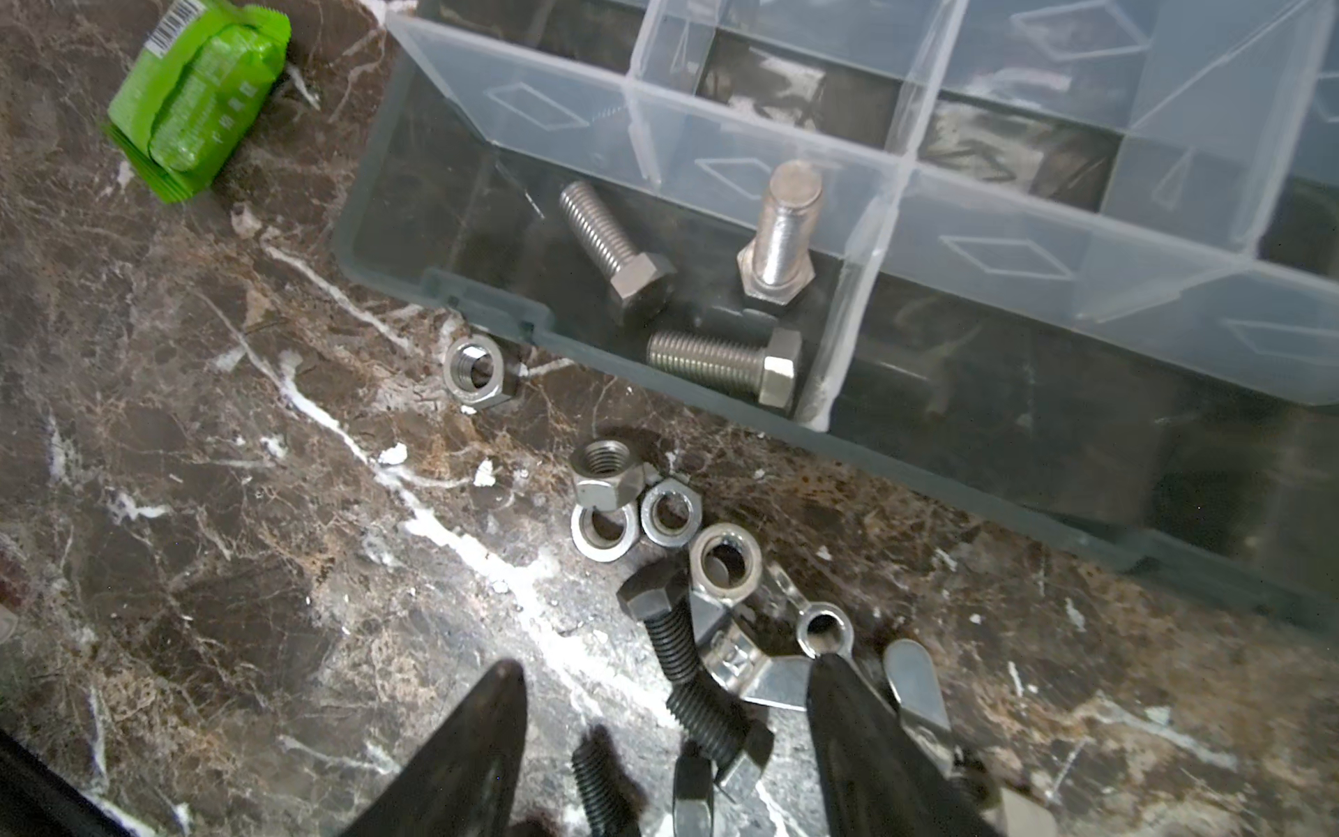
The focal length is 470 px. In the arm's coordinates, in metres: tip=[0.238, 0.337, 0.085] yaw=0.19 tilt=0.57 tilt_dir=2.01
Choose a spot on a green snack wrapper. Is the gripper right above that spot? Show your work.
Green snack wrapper: pixel (197, 93)
Where the gripper would land: (693, 596)
Error right in the picture ≈ -0.197 m
Error up in the picture ≈ 0.179 m
Picture right, in the arm's axes = (cos(yaw), sin(yaw)) = (cos(0.19), sin(0.19)) = (0.982, 0.189)
Picture up, in the arm's axes = (-sin(yaw), cos(yaw)) = (-0.189, 0.982)
Move = error right · picture right + error up · picture up = -0.197 · (0.982, 0.189) + 0.179 · (-0.189, 0.982) = (-0.227, 0.139) m
Target = tip + move = (0.238, 0.337) + (-0.227, 0.139) = (0.011, 0.476) m
Distance to move = √((-0.227)² + 0.139²) = 0.266 m
Lined up (within 0.02 m)? 0.266 ≥ 0.02, so no
